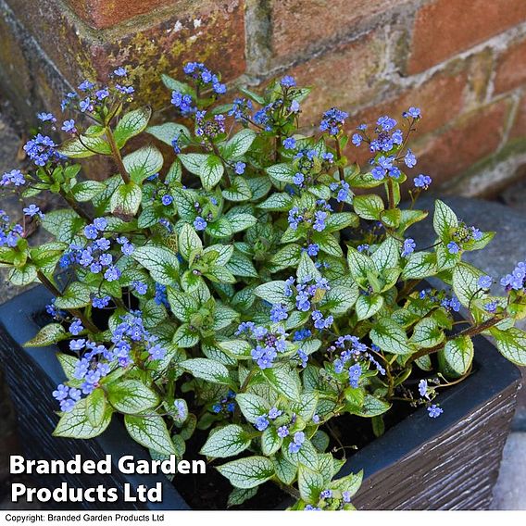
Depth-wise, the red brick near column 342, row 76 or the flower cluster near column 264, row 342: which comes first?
The flower cluster.
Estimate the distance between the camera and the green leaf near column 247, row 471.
1.11 m.
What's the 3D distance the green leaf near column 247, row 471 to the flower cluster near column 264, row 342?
0.12 m.
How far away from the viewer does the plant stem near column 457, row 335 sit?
1.15 m.
